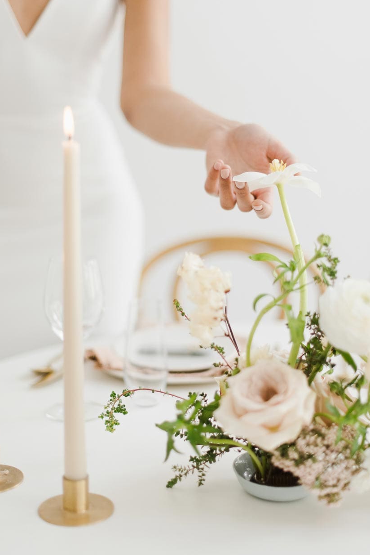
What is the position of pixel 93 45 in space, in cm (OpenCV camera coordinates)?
(-22, -57, 173)

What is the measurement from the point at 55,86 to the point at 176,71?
1.53 m

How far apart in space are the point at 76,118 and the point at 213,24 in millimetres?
1555

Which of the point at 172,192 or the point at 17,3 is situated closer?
the point at 17,3

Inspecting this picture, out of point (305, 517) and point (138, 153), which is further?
point (138, 153)

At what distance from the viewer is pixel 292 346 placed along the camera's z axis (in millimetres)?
654

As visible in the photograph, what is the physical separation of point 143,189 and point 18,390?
220cm

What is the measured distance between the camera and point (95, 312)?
109cm

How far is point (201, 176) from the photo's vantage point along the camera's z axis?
10.7 ft

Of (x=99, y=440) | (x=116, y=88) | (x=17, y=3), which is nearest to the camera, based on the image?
(x=99, y=440)

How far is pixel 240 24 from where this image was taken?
3.13m

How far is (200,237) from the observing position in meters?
2.28

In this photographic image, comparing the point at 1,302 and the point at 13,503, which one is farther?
the point at 1,302

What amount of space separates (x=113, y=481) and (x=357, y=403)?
0.31 m

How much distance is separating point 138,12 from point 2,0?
318 mm

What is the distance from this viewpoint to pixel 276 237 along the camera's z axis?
3.28m

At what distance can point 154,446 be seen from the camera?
904 millimetres

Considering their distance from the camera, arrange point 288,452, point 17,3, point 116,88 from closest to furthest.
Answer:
1. point 288,452
2. point 17,3
3. point 116,88

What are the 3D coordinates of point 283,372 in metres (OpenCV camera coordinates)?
(0.09, 0.08, 0.62)

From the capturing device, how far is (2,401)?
1.06 meters

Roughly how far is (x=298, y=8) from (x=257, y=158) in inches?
92.2

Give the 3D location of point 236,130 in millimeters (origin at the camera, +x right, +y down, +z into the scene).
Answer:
(80, -228, 1100)

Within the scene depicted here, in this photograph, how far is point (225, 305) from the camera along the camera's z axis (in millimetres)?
671
